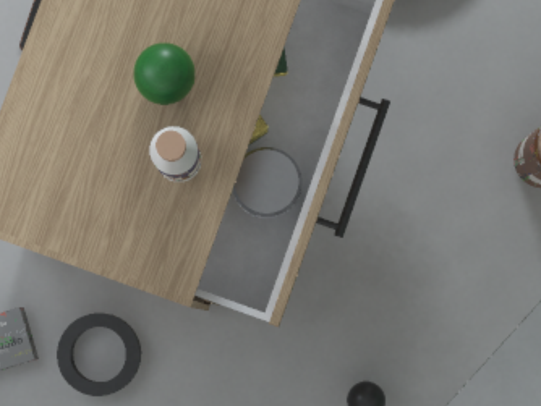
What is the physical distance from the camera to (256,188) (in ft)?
4.527

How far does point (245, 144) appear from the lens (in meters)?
1.258

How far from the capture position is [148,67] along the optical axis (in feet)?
3.948

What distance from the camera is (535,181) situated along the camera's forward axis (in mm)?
1550

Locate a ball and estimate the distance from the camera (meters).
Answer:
(366, 400), 1.508 meters

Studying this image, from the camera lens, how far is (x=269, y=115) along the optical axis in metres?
1.424

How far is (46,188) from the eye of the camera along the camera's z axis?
1254mm
